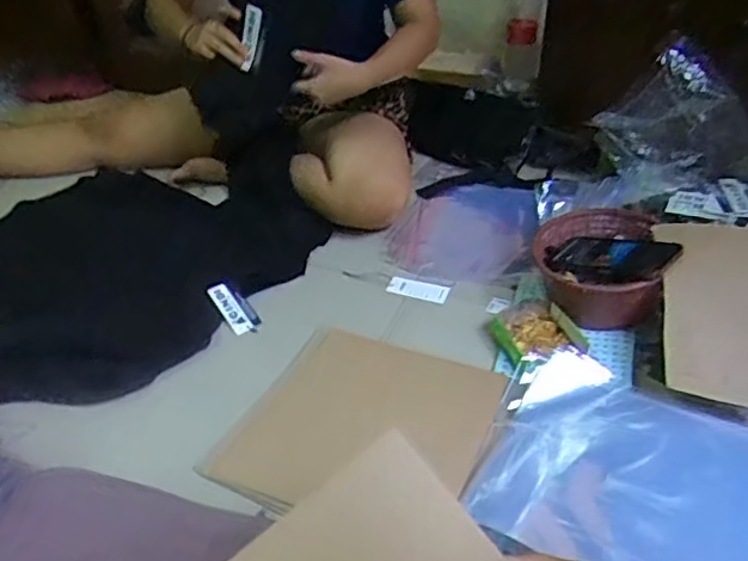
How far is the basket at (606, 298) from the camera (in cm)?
92.0
